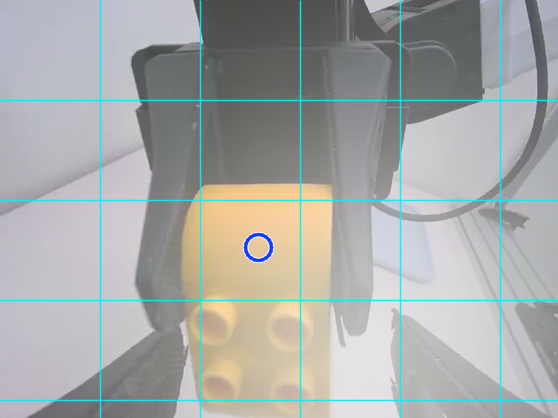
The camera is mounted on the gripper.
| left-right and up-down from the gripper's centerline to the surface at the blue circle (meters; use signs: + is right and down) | (-0.006, -0.037) |
